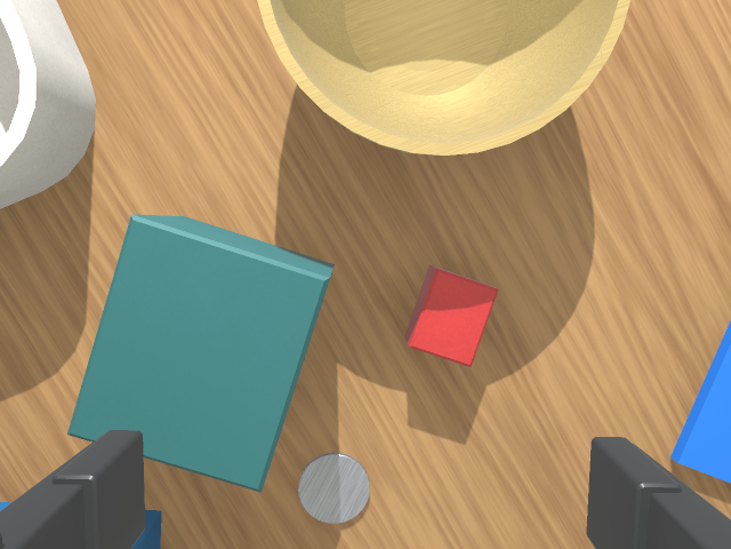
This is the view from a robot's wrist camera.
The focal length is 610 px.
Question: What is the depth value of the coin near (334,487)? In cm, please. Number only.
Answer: 20.0

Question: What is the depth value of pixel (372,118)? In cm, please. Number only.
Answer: 17.2

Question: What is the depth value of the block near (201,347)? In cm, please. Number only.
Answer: 14.7

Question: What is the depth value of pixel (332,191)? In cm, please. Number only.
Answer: 19.3

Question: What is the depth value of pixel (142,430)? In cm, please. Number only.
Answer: 14.8

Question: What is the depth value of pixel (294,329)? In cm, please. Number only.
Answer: 14.7

